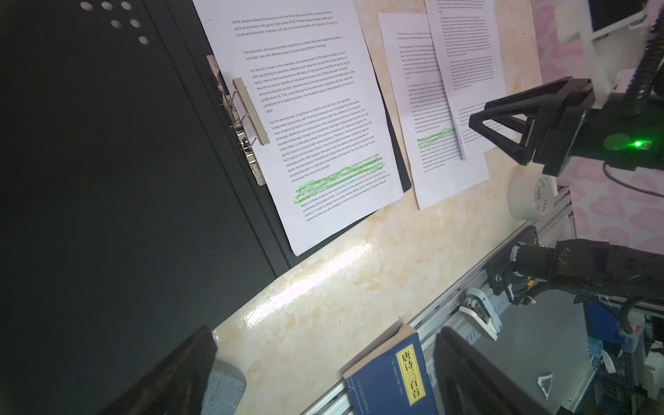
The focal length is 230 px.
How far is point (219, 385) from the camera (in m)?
0.24
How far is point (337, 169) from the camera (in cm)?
32.4
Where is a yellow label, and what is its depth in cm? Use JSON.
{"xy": [406, 359], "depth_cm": 35.6}
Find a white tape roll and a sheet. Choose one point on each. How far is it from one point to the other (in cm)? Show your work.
White tape roll: pixel (531, 192), depth: about 48.3 cm
Sheet: pixel (289, 45), depth: about 29.2 cm
Gap across the image: about 50.3 cm
Depth gap = 48.3 - 29.2 = 19.1 cm
Straight-line distance = sqrt(gap across the image^2 + depth gap^2) = sqrt(50.3^2 + 19.1^2) = 53.8 cm
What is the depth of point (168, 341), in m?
0.24
